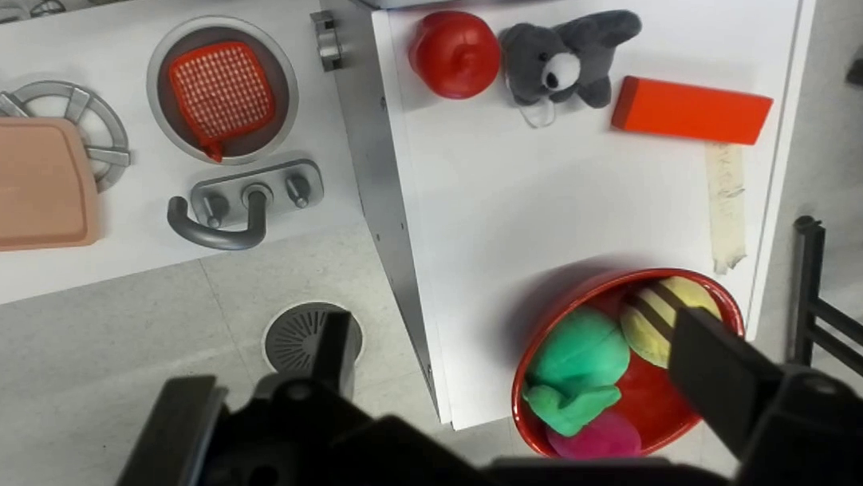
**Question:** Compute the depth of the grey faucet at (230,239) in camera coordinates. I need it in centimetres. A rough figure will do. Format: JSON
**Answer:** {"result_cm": 57}

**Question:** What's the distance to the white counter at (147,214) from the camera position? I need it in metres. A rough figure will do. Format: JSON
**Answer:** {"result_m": 0.69}

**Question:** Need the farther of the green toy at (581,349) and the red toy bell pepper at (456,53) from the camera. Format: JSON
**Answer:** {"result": "green toy"}

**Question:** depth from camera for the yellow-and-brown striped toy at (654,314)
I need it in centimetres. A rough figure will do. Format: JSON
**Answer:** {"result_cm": 33}

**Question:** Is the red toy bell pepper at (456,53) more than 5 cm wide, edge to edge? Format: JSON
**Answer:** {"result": false}

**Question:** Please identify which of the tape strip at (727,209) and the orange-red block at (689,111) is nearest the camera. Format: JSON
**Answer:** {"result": "orange-red block"}

